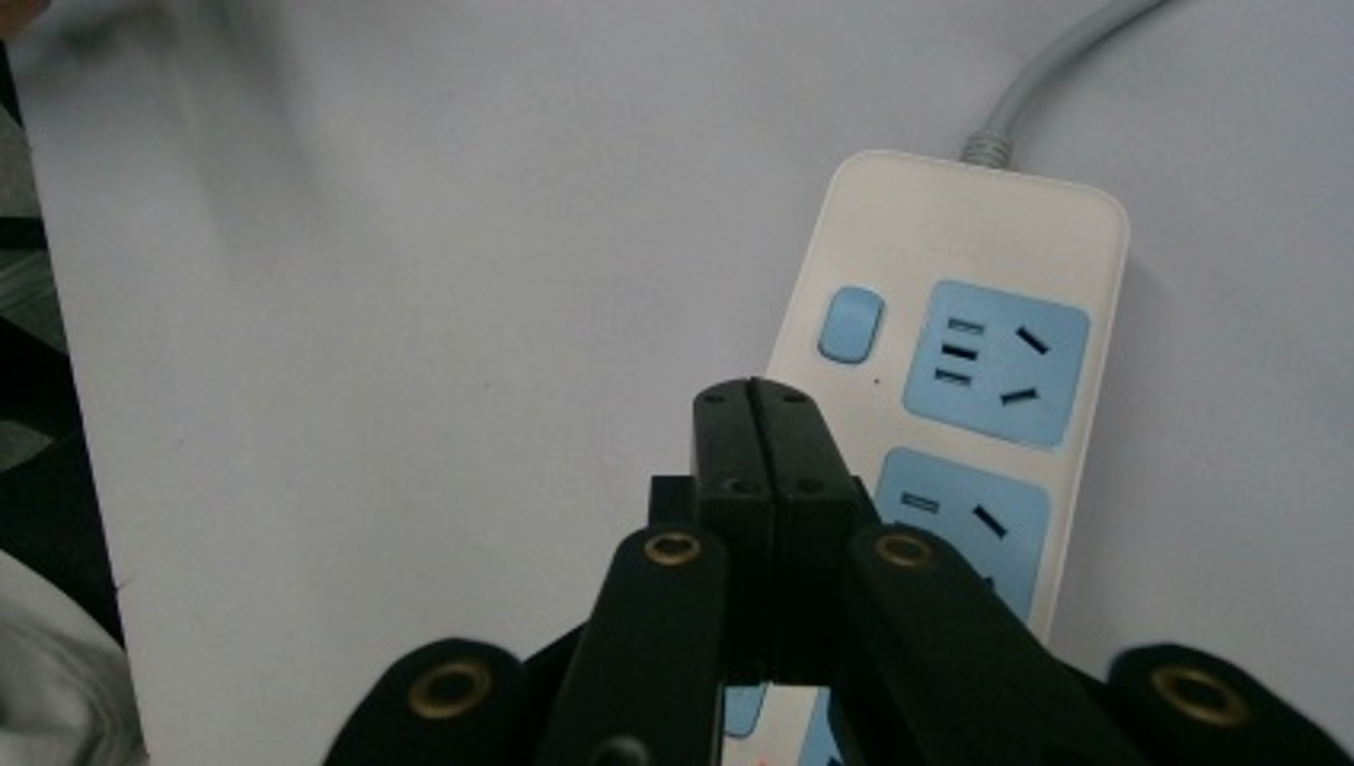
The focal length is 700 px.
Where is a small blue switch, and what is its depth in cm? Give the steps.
Location: (857, 307)
Edges: (840, 358), (863, 288)
Size in pixels = sqrt((863 - 840)**2 + (358 - 288)**2) = 74 px
Actual size ~ 1.8 cm
Distance from the camera = focal length * actual size / size in pixels = 700 * 1.8 / 74 = 17.0 cm
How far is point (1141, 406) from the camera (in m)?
0.173
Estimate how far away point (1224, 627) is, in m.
0.154
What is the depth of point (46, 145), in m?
0.292
